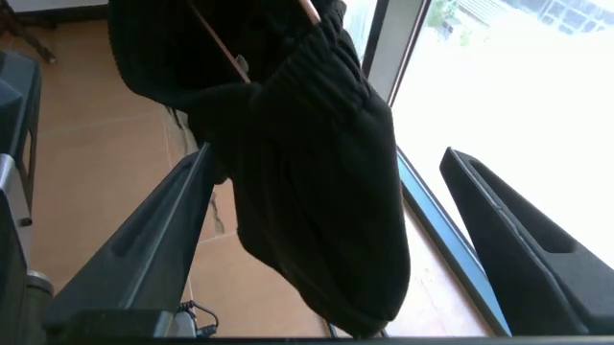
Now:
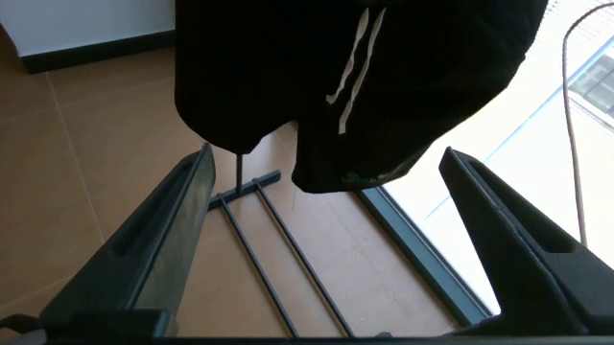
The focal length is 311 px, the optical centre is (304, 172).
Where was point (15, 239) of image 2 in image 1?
[116, 217]
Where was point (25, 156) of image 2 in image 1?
[131, 150]
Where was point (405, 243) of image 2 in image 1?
[470, 281]
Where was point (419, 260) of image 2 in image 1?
[485, 301]
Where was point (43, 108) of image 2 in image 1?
[150, 111]
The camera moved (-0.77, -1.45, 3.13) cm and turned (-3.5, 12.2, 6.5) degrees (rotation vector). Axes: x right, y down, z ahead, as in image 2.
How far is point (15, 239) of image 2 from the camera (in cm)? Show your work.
In image 1: (116, 217)
Lens distortion: small
With the camera's turn undone = (116, 217) rotated by (3.5, -12.2, -6.5) degrees = (20, 232)
Shift in y = 232 - 239 = -7 px, too small to triangulate
Estimated depth ≈ 103.0 cm
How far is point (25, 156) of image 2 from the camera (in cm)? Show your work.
In image 1: (131, 150)
Lens distortion: small
With the camera's turn undone = (131, 150) rotated by (3.5, -12.2, -6.5) degrees = (27, 153)
Shift in y = 153 - 156 = -3 px, too small to triangulate
Estimated depth ≈ 120.2 cm
